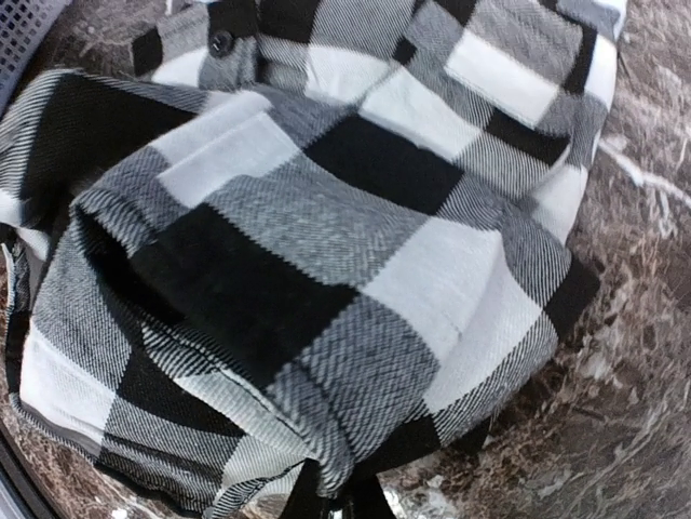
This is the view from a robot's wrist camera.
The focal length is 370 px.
If this picture were projected onto a translucent screen, which side would the dark button at (221,43) be on for someone watching from behind it: left or right?
a. left
b. right
b.
Does hugging the left side of the frame give more or less clearance from the dark button at (221,43) than hugging the right side?
a. less
b. more
a.
